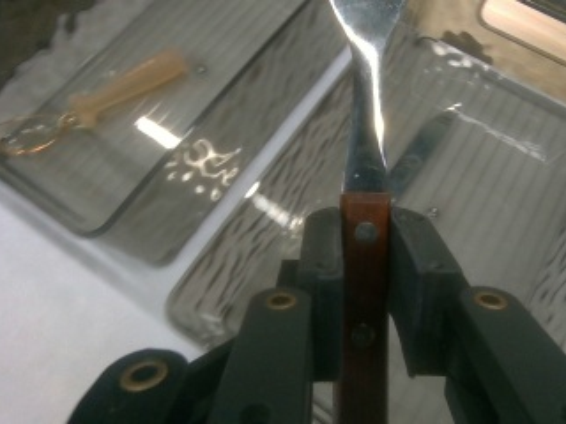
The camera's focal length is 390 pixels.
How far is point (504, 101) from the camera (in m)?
0.28
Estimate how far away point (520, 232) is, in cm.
24.5
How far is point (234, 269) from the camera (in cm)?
19.7
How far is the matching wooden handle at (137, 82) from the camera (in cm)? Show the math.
Actual span: about 8.2 cm
Endpoints: (75, 114), (183, 60)
Span in the image = sqrt((183 - 75)^2 + (114 - 60)^2) = 121 px
Depth = focal length * actual span / span in the image = 390 * 8.2 / 121 = 26.4 cm
